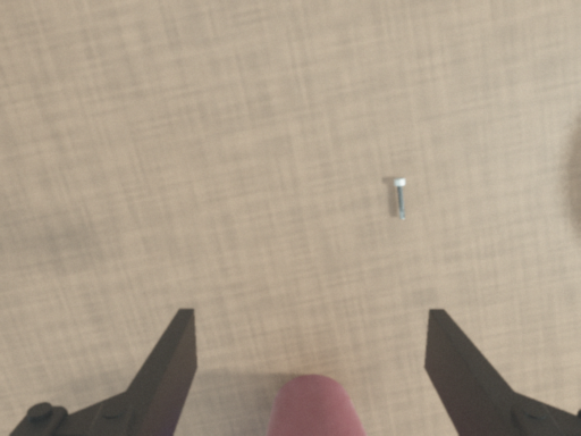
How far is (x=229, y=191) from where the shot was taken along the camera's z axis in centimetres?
22.8

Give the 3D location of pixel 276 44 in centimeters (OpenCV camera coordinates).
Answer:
(-0.7, -8.2, 21.2)

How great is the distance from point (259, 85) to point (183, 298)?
4.67 inches

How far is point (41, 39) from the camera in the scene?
0.684 feet

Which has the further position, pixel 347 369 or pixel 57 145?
pixel 347 369

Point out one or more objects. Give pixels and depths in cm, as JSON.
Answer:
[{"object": "bolt", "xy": [400, 192], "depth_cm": 22.6}]

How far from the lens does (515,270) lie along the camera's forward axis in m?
0.242

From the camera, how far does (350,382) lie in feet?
0.838

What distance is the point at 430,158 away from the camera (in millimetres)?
226

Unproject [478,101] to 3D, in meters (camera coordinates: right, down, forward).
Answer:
(0.093, -0.058, 0.220)

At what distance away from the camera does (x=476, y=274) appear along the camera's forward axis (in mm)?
242

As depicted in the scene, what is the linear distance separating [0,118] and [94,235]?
2.81 inches

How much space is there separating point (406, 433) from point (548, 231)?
14.2cm

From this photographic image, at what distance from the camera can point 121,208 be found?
22.8cm

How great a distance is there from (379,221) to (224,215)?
0.081 m

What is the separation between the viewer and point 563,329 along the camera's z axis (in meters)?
0.251

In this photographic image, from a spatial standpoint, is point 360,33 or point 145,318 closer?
point 360,33
